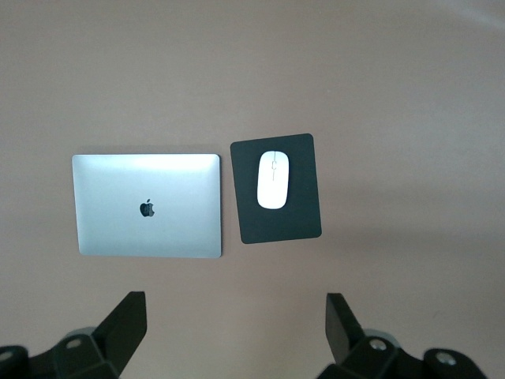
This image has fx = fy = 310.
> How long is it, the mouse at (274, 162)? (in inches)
4.4 inches
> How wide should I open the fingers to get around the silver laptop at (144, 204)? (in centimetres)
20.8 centimetres
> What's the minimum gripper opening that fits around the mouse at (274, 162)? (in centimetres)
5.8 centimetres
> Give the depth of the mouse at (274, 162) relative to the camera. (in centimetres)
58.9 centimetres
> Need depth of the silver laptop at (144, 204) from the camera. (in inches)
24.3 inches
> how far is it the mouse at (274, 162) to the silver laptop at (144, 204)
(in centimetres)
27.4 centimetres
